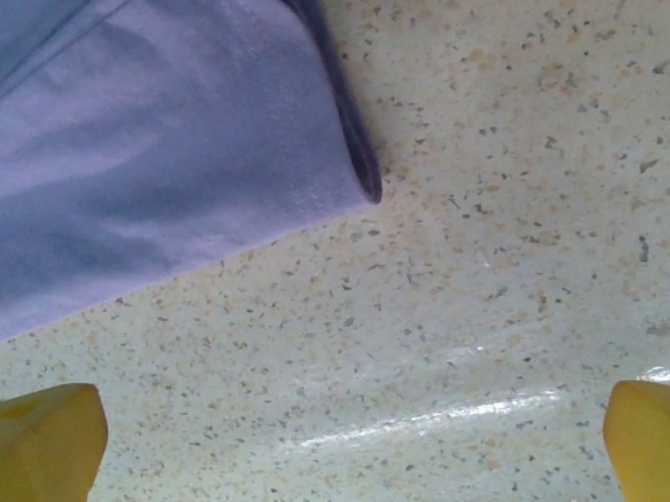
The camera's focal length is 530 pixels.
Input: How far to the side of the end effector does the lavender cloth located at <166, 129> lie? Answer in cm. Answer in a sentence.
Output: For the fingers to line up with the lavender cloth located at <166, 129>, the hand should shift 6.3 cm left.
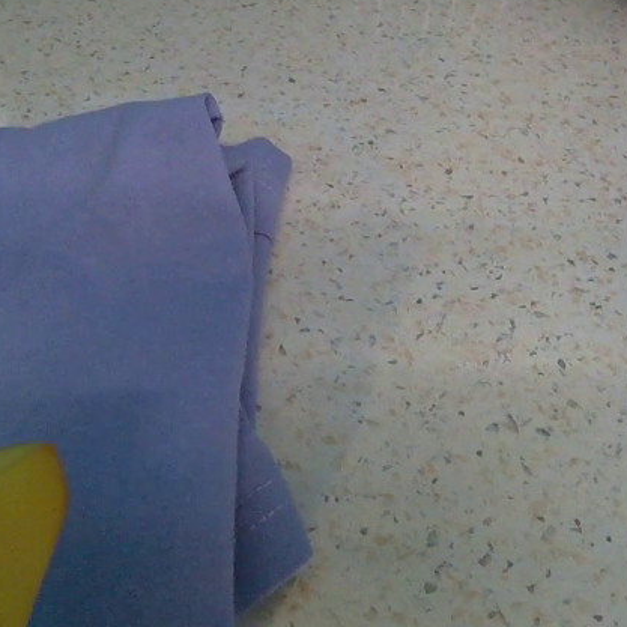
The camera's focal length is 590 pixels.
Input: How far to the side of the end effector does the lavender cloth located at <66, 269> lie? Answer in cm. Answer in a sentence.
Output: For the fingers to line up with the lavender cloth located at <66, 269>, the hand should shift 8.9 cm left.
